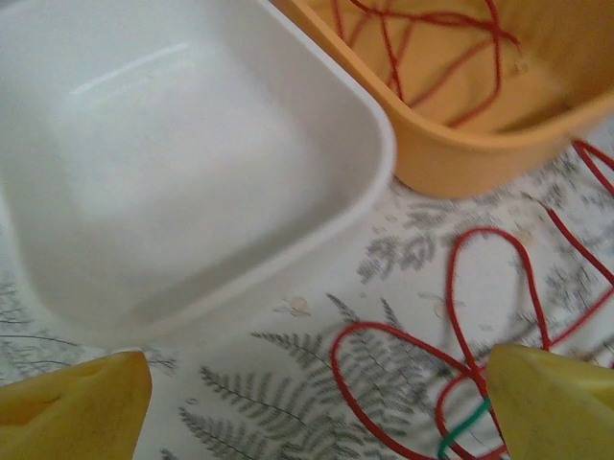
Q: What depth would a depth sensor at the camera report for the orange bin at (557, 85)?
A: 0.249 meters
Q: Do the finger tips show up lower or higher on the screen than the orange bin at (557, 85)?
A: lower
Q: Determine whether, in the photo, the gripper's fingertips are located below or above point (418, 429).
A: above
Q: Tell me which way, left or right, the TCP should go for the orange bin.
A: right
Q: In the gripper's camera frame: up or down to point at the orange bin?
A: up
